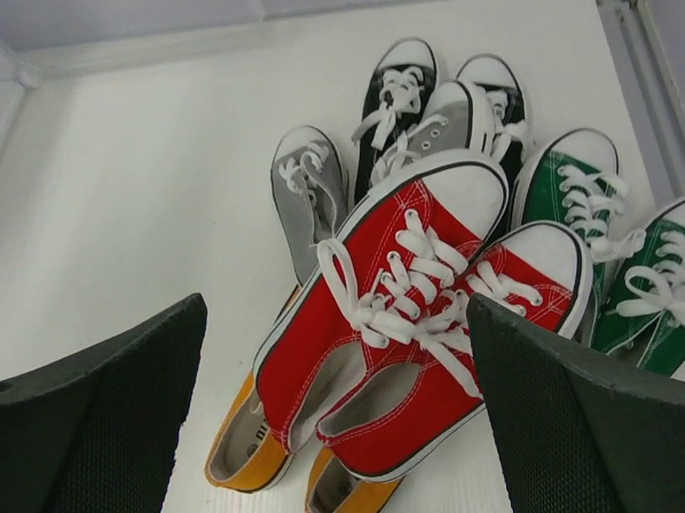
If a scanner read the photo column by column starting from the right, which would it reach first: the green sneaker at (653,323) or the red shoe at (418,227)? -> The green sneaker.
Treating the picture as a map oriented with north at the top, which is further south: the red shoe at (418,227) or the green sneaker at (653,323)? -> The green sneaker.
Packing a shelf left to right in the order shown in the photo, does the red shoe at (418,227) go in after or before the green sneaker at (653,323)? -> Before.
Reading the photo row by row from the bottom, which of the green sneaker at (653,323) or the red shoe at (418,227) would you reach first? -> The green sneaker.
